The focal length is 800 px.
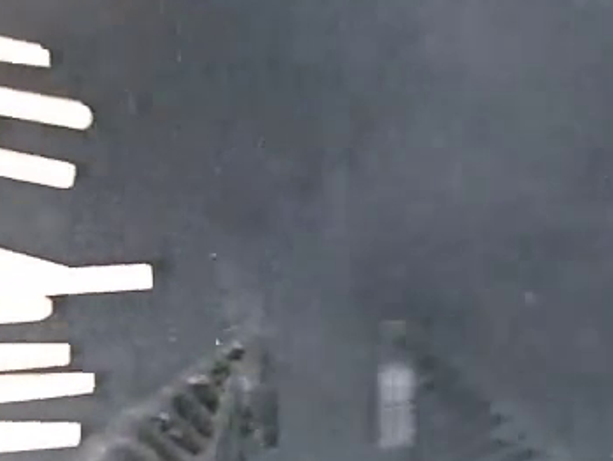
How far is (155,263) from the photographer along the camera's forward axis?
7.35 inches

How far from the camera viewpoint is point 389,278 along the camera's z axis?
197 mm

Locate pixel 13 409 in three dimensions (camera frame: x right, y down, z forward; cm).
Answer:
(-6.5, 3.9, 17.8)

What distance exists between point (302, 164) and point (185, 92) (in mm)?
32

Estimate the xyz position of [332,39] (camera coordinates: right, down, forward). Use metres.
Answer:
(0.007, -0.047, 0.198)

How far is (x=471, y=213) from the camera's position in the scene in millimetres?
202

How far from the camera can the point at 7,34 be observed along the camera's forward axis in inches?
7.23

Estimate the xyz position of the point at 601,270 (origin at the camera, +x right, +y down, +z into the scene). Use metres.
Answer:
(0.078, 0.010, 0.209)

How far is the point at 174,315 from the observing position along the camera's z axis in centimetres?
18.7

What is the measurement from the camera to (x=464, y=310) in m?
0.201

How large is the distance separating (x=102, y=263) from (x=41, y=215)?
0.056 ft

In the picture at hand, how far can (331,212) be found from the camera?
195 mm

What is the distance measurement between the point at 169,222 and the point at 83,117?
0.100 ft

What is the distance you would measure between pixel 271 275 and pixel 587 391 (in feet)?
0.293

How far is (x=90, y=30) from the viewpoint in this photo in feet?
0.614

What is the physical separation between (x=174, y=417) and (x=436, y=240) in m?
0.108

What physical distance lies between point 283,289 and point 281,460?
4.1cm

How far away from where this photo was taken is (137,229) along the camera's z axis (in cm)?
18.6
